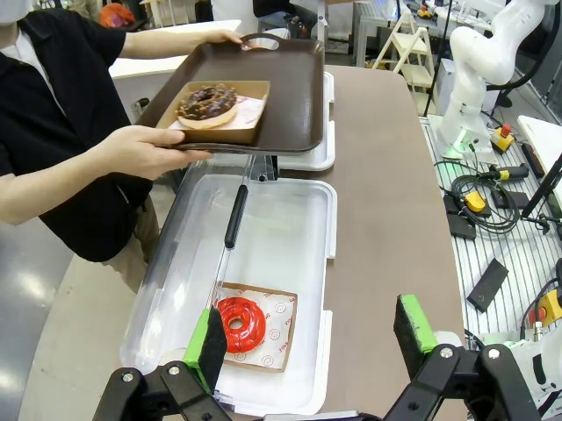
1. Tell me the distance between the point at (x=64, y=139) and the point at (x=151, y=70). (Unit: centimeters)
Approx. 83.7 cm.
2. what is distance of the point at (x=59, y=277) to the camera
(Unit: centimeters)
Approx. 152.6 cm.
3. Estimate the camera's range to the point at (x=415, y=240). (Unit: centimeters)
Approx. 59.1 cm.
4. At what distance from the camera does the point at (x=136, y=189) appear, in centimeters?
Approx. 72.2 cm.
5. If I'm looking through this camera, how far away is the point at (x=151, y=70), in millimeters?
Approx. 1139 mm.
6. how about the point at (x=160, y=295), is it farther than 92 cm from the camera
No.
